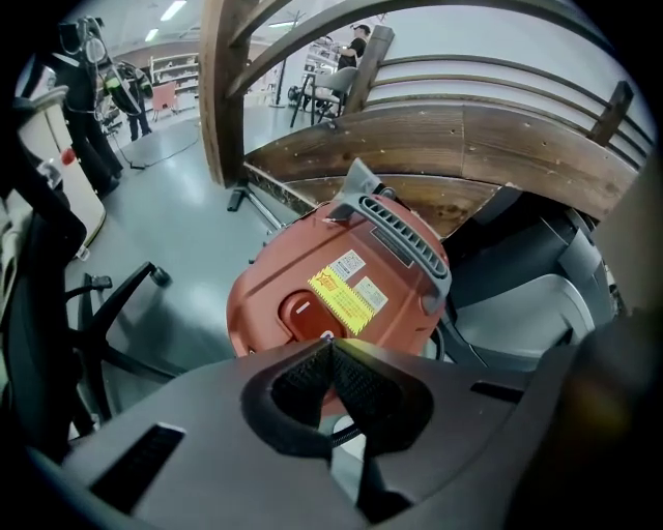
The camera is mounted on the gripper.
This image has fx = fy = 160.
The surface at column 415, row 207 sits 46.7 cm from the camera.
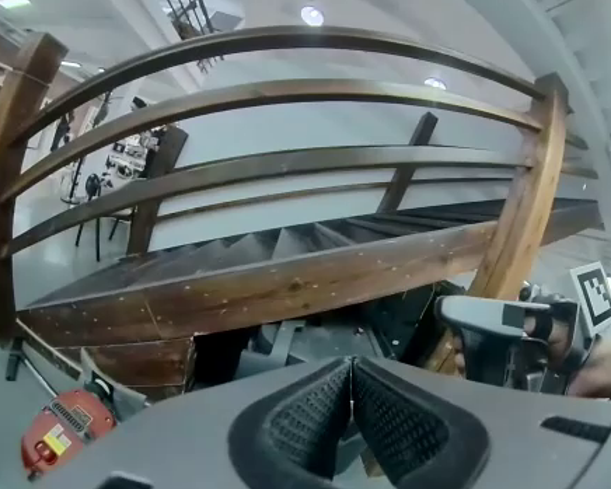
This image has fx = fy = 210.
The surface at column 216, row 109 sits 49.3 cm from the camera.
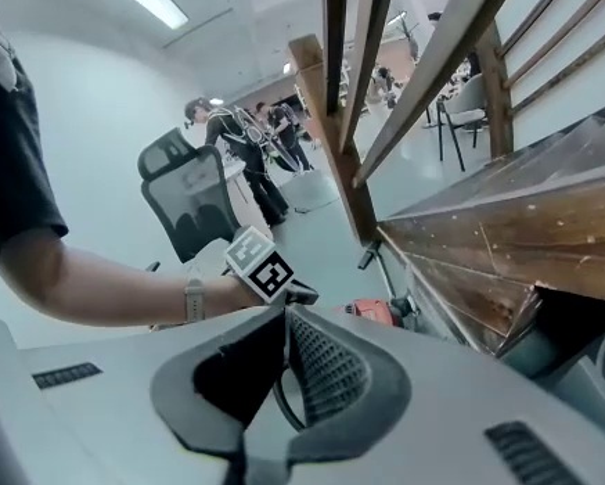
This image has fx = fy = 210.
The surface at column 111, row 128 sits 99.0 cm from the camera.
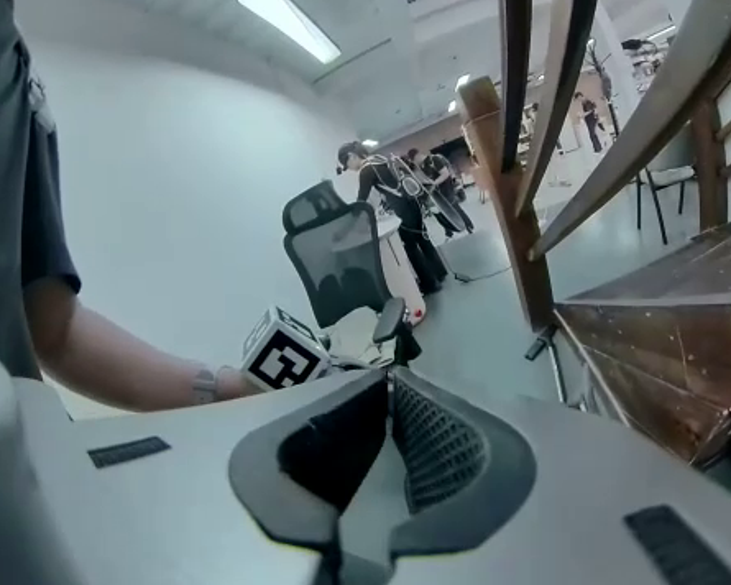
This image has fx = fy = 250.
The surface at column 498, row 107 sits 75.1 cm from the camera.
